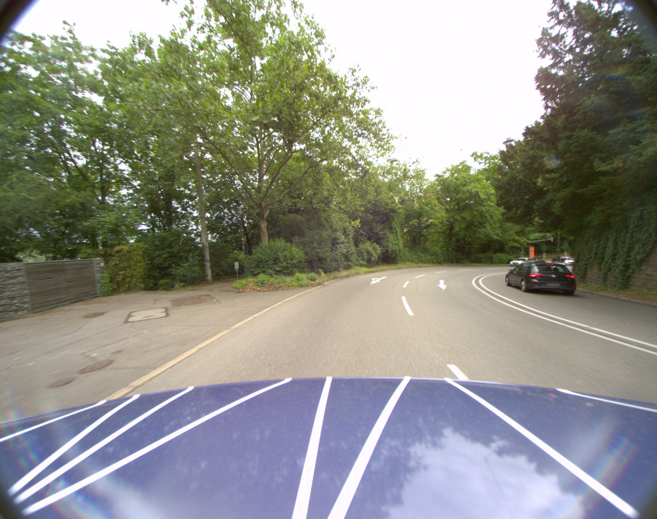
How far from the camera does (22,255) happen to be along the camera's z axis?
1007 centimetres

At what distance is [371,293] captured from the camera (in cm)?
1061

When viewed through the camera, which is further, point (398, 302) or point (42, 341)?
point (398, 302)

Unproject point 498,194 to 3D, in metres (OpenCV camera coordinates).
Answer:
(12.55, -5.05, 17.19)

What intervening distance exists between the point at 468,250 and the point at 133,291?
42246 mm

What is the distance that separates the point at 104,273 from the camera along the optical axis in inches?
399

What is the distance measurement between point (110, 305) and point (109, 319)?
2.19 meters

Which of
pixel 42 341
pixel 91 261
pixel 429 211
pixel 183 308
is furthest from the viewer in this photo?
pixel 429 211

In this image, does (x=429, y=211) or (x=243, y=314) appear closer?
(x=243, y=314)

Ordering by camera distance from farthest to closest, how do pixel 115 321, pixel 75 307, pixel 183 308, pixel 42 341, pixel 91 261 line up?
pixel 91 261 > pixel 75 307 > pixel 183 308 > pixel 115 321 > pixel 42 341

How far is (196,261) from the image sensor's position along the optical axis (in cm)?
1287

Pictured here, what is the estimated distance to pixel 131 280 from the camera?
1120cm

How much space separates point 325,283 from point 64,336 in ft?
31.0

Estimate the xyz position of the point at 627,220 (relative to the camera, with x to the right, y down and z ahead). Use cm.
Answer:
(1290, -179, 999)

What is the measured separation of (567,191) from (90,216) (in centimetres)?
2373

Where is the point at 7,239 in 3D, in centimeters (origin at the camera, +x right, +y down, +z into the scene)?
(-1259, -88, 902)

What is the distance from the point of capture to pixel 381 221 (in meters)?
24.9

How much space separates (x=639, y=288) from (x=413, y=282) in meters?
8.88

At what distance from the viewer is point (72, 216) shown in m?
10.7

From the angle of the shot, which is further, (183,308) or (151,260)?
(151,260)

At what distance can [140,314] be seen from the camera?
7.31 metres

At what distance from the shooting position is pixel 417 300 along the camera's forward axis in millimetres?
8966

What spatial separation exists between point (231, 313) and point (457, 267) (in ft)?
104
